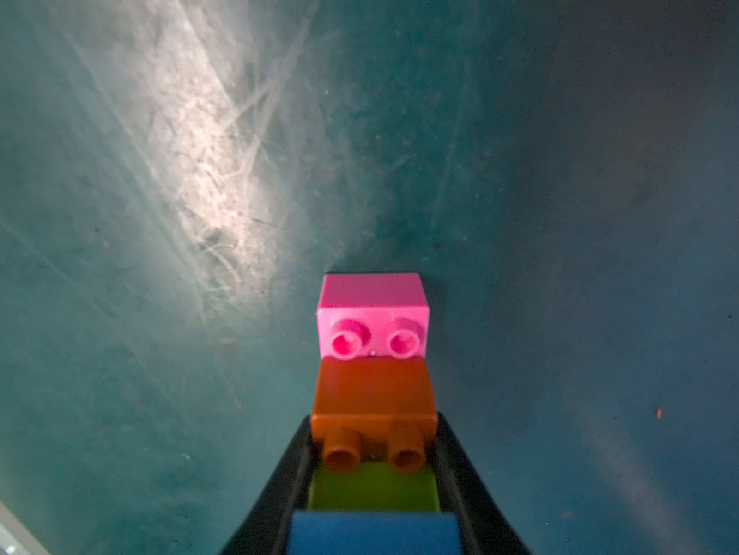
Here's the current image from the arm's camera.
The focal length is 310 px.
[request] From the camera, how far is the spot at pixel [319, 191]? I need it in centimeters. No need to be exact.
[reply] 9 centimeters
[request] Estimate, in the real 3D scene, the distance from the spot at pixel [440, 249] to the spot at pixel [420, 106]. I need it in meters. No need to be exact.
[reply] 0.04 meters
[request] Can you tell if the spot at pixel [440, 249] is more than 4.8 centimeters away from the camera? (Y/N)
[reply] Y
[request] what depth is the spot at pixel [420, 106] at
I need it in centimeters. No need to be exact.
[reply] 8 centimeters
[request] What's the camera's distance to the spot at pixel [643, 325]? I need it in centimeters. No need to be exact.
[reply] 12 centimeters
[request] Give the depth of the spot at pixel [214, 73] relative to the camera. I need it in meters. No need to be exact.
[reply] 0.08 meters
